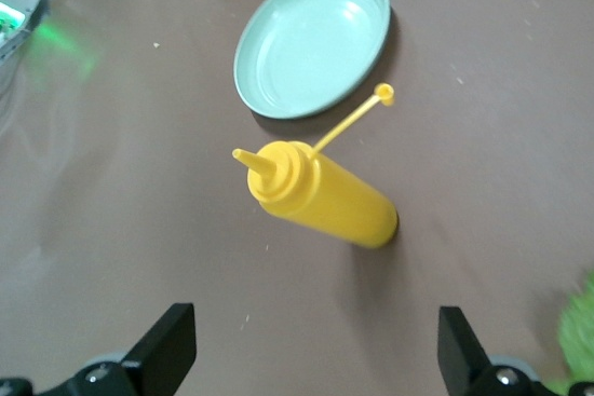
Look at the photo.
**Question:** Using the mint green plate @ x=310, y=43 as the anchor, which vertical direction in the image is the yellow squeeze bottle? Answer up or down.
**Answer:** down

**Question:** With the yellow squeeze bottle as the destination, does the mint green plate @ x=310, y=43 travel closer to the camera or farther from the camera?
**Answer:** closer

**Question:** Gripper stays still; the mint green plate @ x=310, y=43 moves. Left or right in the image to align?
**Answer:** right

